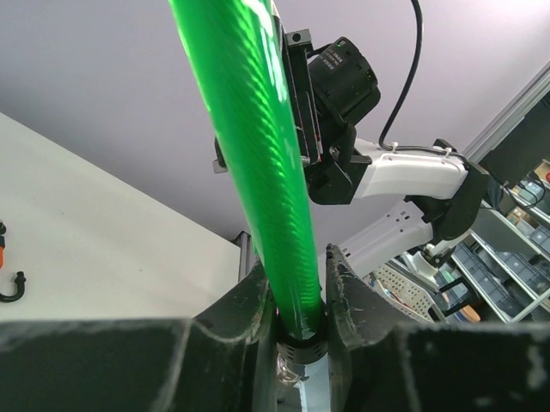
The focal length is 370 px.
Quick one: point x=139, y=286 or point x=436, y=172, which is farther out from the camera? Reply in plain English.

Of the pair point x=436, y=172 and point x=139, y=286, the one farther out is point x=139, y=286.

How far apart, point to point, are point x=542, y=336 and point x=176, y=78? Reply in plain English.

The actual distance between point x=542, y=336 and point x=176, y=78 is close to 75.1 cm.

How much larger is the depth of point x=497, y=64 than that of point x=542, y=336? Reply in plain English.

Subtracting the depth of point x=542, y=336 from that of point x=497, y=64 gives 69.4 cm.

camera to point x=114, y=174 distance pls
Reply in plain English.

The depth of point x=114, y=174 is 78.5 cm.

Give me the depth of point x=176, y=78. Reply in plain English.

Point x=176, y=78 is at a depth of 70.8 cm.

